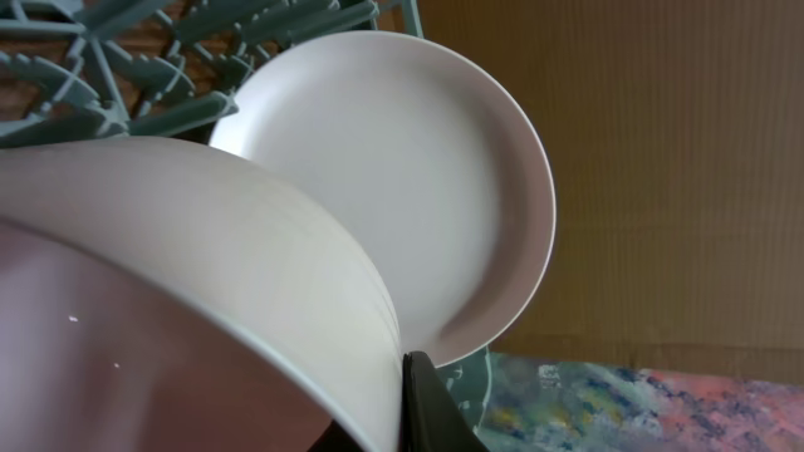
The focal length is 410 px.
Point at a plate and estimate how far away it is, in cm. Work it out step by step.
Position in the image: (378, 119)
Opposite edges: (294, 49), (529, 299)
Apparent size = sqrt((529 - 294)^2 + (299 - 49)^2) = 343 px
Physical size ≈ 16.9 cm
Distance from the camera = focal length * physical size / apparent size = 410 * 16.9 / 343 = 20.2 cm
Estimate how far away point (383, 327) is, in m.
0.087
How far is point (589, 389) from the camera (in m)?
0.604
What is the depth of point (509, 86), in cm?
47.6
